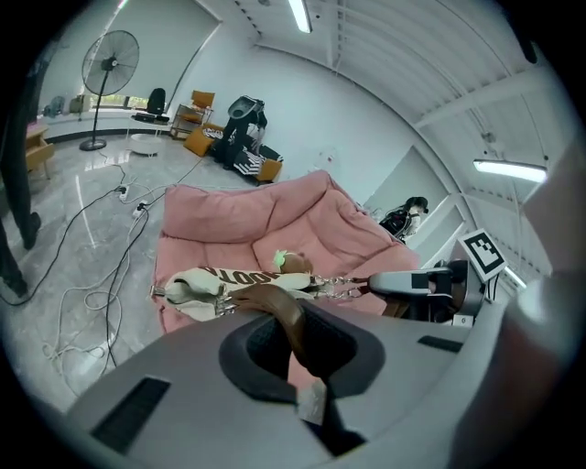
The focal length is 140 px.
The estimated depth of the pink seat seen at [238, 215] from the camera is 0.49 m.
The photo places the surface at [253, 179] at a depth of 2.45 m.
distance from the pink seat seen at [238, 215] to the surface at [406, 152] is roughly 3.15 m
Out of the surface at [179, 315] and the surface at [406, 152], the one further from the camera is the surface at [406, 152].
The camera is separated from the surface at [373, 249] by 0.49 m.
